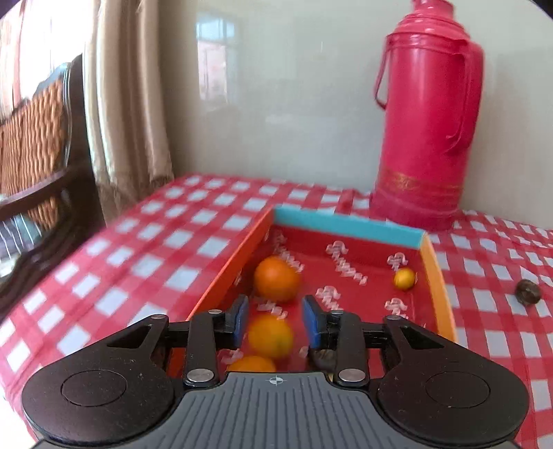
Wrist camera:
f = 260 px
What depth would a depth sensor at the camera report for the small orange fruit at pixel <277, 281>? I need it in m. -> 0.213 m
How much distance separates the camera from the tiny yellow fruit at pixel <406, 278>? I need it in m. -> 0.232 m
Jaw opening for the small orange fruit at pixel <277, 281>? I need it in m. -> 0.041 m
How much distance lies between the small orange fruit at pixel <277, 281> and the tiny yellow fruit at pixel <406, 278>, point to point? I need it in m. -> 0.131 m
